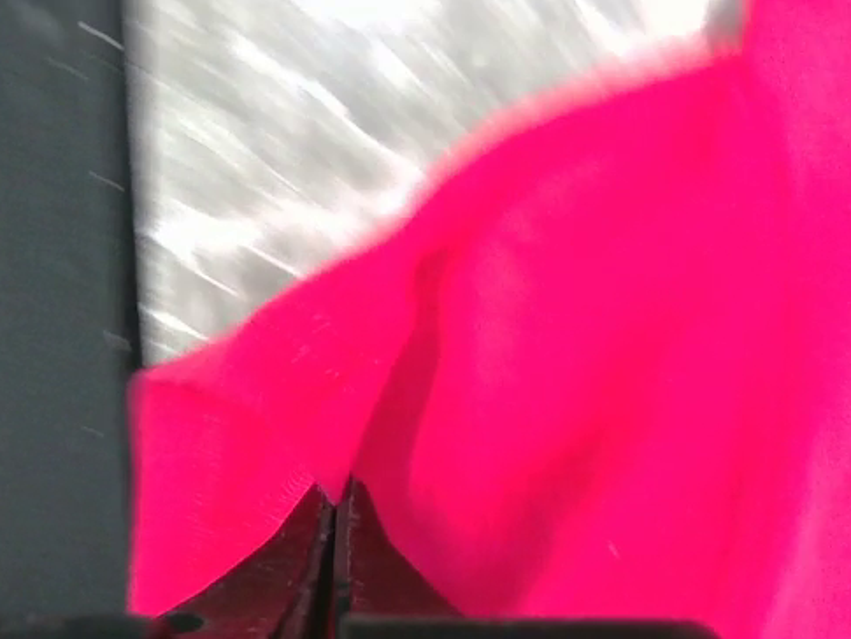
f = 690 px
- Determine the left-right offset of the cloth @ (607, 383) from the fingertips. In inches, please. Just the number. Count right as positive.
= +2.2
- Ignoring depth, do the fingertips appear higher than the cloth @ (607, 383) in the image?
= no
